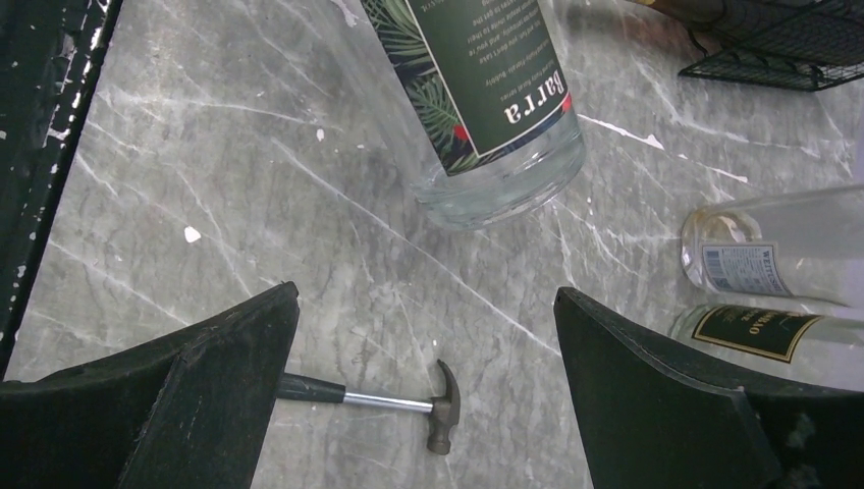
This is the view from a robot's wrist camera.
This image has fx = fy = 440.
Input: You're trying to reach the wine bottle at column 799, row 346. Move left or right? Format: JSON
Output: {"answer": "right"}
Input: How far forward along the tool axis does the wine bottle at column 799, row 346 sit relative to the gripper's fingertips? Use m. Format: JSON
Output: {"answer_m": 0.059}
